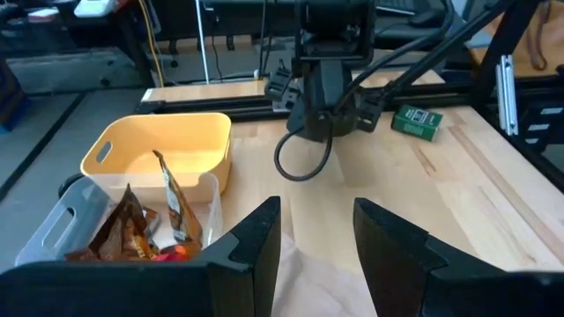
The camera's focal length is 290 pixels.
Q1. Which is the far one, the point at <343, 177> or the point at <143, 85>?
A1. the point at <143, 85>

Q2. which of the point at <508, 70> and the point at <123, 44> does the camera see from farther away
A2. the point at <123, 44>

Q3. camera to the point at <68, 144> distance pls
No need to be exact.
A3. approximately 2.09 m

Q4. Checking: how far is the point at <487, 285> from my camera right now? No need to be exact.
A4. approximately 0.04 m

